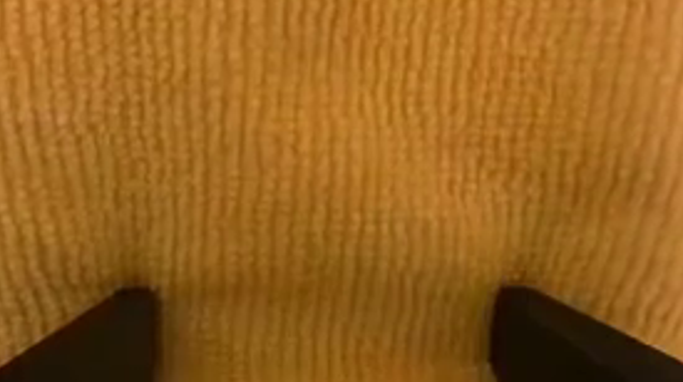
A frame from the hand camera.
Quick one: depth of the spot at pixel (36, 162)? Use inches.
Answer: 3.5 inches
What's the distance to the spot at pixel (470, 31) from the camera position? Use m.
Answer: 0.099 metres
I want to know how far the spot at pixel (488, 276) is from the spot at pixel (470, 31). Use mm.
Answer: 30 millimetres
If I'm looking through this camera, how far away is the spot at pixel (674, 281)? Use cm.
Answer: 10.3 centimetres
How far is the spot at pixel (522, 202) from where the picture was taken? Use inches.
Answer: 4.0 inches
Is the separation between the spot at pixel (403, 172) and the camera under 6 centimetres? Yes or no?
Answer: no
